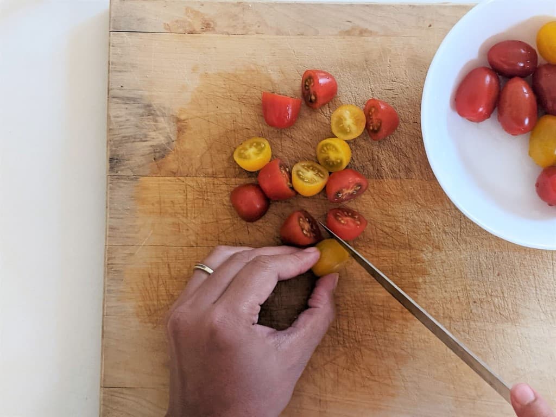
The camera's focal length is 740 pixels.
<question>length the whole red cherry tomato @ (517, 107) please
(Unit: m) Just the number.</question>
<answer>0.040</answer>
<question>Work out how far the halved red tomato @ (300, 229) is from the camera's viewpoint. (Unit: m) Just the number.</question>
<answer>0.540</answer>
<question>Width of the whole red cherry tomato @ (517, 107) greater than 0.06 m? Reply YES or NO.</question>
<answer>NO</answer>
<question>What depth does the camera see the knife @ (429, 322) at (m)? Just the number.</question>
<answer>0.516</answer>
